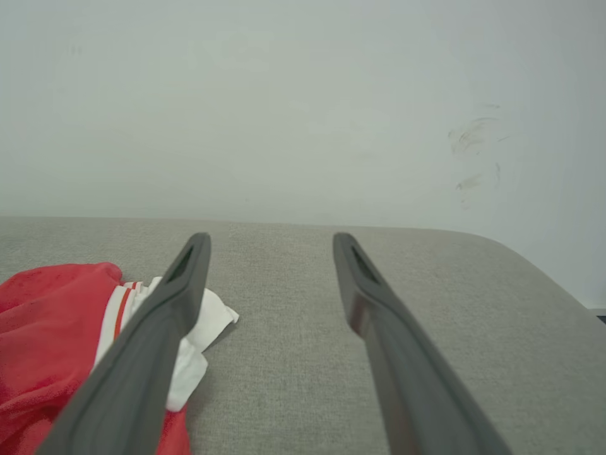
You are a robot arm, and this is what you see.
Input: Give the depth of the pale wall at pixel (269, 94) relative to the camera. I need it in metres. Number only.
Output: 0.550
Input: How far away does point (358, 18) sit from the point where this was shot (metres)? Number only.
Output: 0.508
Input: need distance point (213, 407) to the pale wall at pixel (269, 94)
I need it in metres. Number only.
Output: 0.504
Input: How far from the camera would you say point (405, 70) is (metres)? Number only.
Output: 0.547
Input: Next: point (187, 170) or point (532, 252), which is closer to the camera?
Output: point (187, 170)
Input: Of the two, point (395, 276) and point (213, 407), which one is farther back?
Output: point (395, 276)
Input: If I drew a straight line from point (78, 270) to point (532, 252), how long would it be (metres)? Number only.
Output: 0.846
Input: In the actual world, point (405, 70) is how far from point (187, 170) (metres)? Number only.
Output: 0.445
